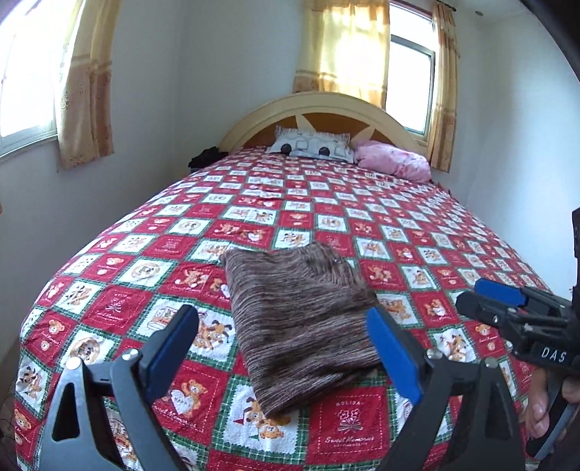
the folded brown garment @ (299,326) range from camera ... 26.7 cm
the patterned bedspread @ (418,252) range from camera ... 53.0 cm
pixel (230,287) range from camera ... 30.5 cm
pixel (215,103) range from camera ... 170.7 cm
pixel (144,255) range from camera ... 39.0 cm
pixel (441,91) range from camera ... 138.9 cm
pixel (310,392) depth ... 19.2 cm
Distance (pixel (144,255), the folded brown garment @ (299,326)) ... 33.6 cm
